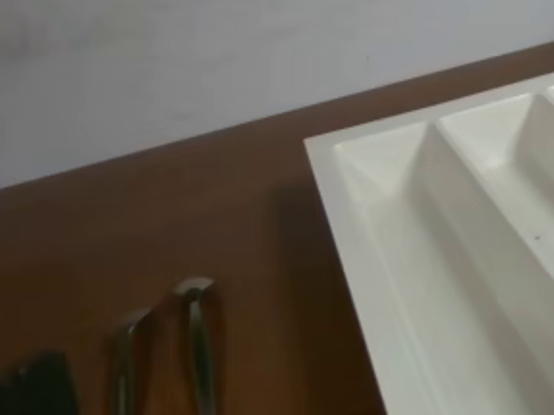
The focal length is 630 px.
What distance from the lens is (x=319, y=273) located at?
0.41m

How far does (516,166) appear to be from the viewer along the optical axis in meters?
0.44

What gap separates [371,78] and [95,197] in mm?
283

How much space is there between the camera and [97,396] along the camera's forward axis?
1.212 feet

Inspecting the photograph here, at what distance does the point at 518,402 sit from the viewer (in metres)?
0.29

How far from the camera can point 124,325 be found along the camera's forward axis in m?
0.41

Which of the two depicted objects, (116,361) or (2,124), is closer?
(116,361)

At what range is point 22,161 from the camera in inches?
24.91

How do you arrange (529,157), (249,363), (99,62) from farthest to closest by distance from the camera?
(99,62), (529,157), (249,363)

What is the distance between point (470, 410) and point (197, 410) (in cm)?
13.8

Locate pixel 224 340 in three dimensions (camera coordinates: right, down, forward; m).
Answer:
(-0.028, 0.076, 0.379)

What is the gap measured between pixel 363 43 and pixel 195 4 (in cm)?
16.3

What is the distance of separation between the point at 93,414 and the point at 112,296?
3.99 inches

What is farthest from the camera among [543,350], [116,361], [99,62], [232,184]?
[99,62]

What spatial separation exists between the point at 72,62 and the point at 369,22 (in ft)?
0.91

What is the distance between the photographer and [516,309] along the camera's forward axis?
12.47 inches

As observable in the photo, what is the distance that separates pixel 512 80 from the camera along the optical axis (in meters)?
0.57

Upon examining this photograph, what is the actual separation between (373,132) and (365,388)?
186 millimetres

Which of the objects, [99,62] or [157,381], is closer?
[157,381]

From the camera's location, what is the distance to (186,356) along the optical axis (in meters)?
0.38

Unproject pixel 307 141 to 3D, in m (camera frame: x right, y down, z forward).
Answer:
(0.023, -0.048, 0.453)

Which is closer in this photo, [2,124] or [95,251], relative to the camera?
[95,251]

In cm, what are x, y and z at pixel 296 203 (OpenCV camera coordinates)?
(1.6, -0.3, 48.1)
